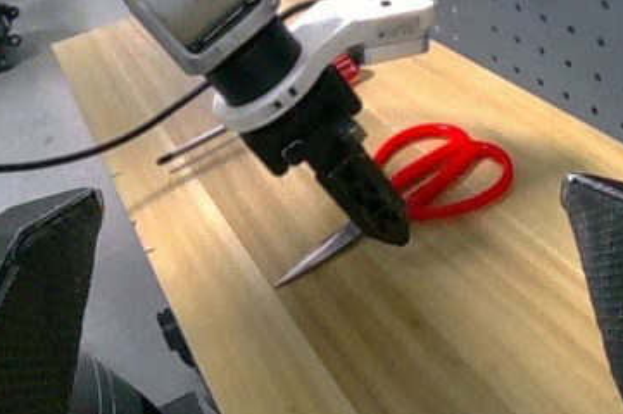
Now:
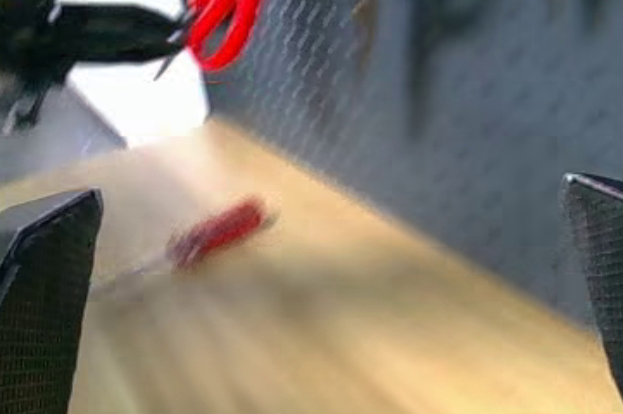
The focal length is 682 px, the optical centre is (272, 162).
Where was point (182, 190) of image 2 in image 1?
hidden
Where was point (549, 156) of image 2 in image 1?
out of view
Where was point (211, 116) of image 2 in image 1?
out of view
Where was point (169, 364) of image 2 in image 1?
[282, 214]
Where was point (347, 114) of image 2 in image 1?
out of view
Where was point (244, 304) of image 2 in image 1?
hidden
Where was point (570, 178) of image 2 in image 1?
on the gripper
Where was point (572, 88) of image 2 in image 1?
out of view
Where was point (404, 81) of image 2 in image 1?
out of view
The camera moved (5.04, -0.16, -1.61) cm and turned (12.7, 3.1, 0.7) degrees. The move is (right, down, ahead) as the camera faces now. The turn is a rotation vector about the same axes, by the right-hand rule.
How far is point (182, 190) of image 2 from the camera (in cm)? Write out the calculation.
In image 1: hidden, so can't triangulate
Depth by eye ~ 68.2 cm
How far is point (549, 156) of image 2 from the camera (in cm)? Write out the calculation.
In image 1: out of view, so can't triangulate
Depth by eye ~ 36.1 cm
